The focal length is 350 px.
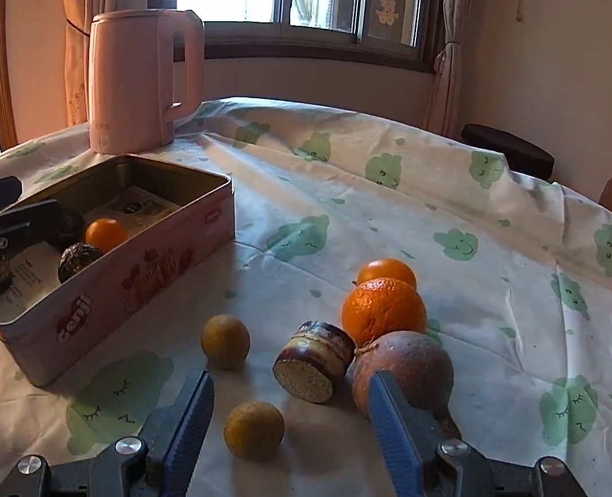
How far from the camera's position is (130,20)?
0.353m

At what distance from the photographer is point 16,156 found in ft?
1.266

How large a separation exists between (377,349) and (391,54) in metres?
2.075

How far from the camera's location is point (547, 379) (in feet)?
0.588

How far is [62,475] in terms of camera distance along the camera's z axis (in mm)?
56

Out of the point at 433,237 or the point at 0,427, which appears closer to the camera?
the point at 0,427

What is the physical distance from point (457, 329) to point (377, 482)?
0.121 meters

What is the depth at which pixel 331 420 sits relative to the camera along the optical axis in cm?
15.5

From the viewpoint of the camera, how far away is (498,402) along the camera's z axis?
0.542 feet

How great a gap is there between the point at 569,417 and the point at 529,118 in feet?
8.004

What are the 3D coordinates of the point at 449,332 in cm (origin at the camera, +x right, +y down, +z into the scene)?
(9.4, 5.2, 21.1)

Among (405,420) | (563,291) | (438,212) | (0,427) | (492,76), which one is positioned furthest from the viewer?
(492,76)

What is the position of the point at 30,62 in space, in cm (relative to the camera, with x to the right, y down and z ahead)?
(-81.7, -60.3, 71.7)

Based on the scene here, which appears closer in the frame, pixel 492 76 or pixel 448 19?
pixel 448 19

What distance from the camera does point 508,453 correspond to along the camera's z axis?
5.44 inches

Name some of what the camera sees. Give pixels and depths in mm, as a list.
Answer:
- small yellowish fruit (254, 430): 126 mm
- tin (124, 292): 189 mm
- reddish-brown round fruit (405, 367): 132 mm

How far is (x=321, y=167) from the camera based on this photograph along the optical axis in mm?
400

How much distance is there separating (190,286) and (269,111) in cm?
33.2
